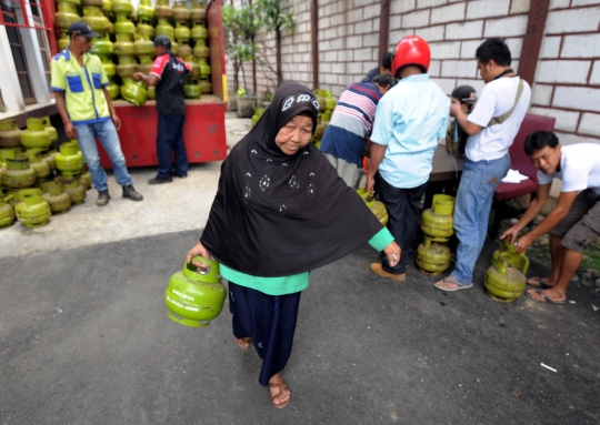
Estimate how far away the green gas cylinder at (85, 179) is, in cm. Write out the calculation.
Opposite edges: (84, 170), (87, 189)
Actual size ≈ 26.2 cm
Size in pixels = √((87 - 84)² + (189 - 170)²) = 19 px
Focal length ≈ 380 px
Depth = focal length × actual size / size in pixels = 380 × 26.2 / 19 = 524.0 cm
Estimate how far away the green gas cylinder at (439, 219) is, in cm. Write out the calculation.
Opposite edges: (439, 194), (439, 240)
Actual size ≈ 39.2 cm
Size in pixels = 240 - 194 = 46 px
Depth = focal length × actual size / size in pixels = 380 × 39.2 / 46 = 323.8 cm
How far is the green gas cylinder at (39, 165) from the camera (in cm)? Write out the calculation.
Opposite edges: (29, 148), (46, 177)
Actual size ≈ 38.3 cm
Size in pixels = √((46 - 29)² + (177 - 148)²) = 34 px
Depth = focal length × actual size / size in pixels = 380 × 38.3 / 34 = 428.1 cm
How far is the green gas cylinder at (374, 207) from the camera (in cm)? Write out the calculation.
Opposite edges: (358, 188), (387, 223)
Actual size ≈ 37.4 cm
Size in pixels = √((387 - 358)² + (223 - 188)²) = 45 px
Depth = focal length × actual size / size in pixels = 380 × 37.4 / 45 = 315.8 cm
